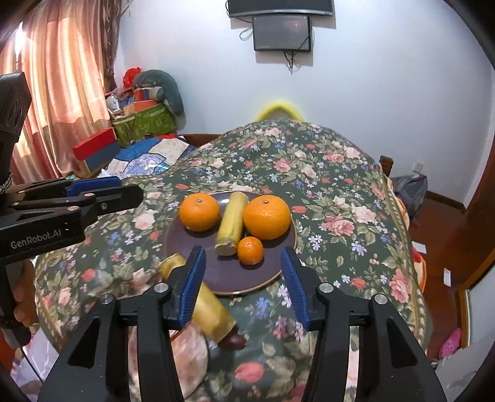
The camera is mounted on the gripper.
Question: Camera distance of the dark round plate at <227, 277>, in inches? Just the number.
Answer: 9.3

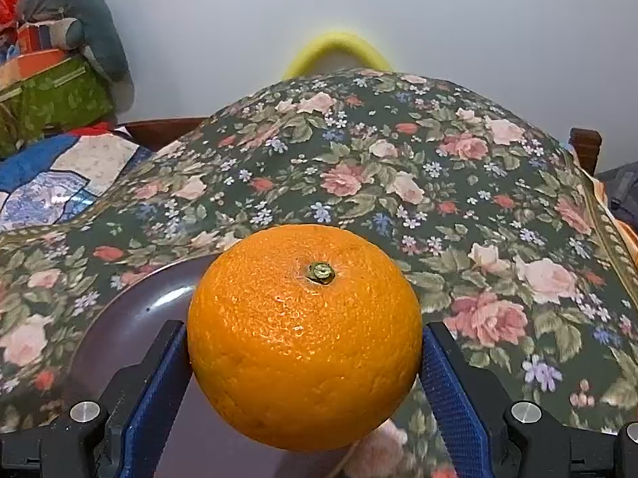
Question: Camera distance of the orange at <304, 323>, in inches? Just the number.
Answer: 3.6

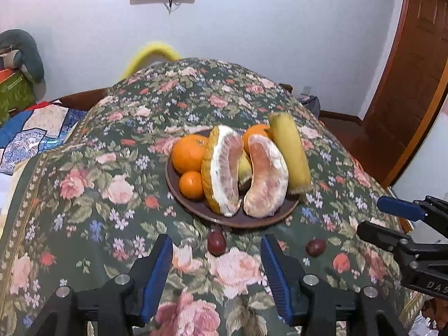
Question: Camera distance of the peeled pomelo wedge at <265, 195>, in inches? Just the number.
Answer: 9.7

